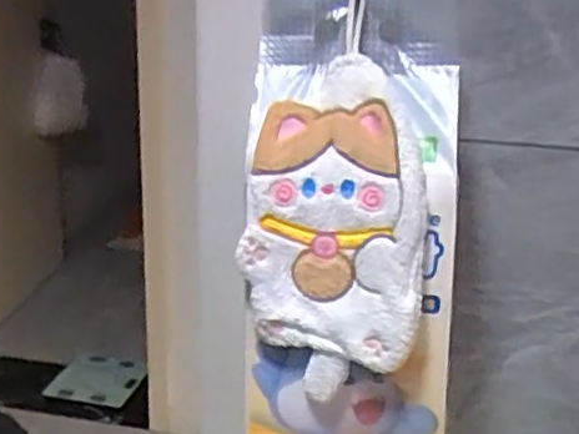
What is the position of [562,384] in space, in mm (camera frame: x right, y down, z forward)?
(237, 146, 689)

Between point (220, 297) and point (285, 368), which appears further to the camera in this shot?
point (220, 297)

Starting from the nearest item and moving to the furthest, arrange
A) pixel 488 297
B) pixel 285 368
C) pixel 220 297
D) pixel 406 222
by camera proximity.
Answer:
pixel 406 222 < pixel 285 368 < pixel 488 297 < pixel 220 297

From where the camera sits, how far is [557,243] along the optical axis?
2.134ft

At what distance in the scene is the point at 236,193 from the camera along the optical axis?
1.728 metres

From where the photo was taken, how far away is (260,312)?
0.589 metres

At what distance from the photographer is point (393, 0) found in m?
0.598

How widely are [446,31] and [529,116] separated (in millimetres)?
100

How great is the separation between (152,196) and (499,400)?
1430mm

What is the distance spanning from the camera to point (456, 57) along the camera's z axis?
0.585m

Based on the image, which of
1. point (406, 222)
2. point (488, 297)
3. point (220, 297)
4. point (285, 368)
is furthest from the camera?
point (220, 297)

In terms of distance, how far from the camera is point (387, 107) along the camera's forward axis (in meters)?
0.565

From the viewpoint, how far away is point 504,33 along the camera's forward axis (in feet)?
1.976

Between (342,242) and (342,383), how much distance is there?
0.372 ft

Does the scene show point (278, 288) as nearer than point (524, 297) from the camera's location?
Yes

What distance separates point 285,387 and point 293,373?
0.046 ft

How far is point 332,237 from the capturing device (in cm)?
57.6

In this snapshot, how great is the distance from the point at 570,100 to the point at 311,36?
0.205 m

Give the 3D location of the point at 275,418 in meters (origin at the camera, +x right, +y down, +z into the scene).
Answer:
(-0.011, 0.159, 0.627)

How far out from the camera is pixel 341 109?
0.576 meters

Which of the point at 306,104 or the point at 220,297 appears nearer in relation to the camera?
the point at 306,104

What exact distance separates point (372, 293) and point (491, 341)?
178mm

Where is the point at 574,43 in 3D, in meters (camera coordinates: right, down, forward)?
(0.212, -0.129, 0.589)
